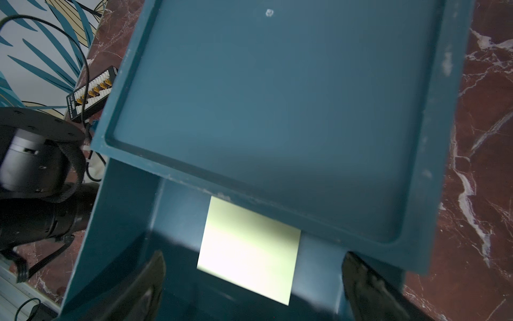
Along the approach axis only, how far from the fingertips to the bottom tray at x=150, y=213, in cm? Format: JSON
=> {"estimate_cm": 7.0}
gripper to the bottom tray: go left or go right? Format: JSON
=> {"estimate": "left"}
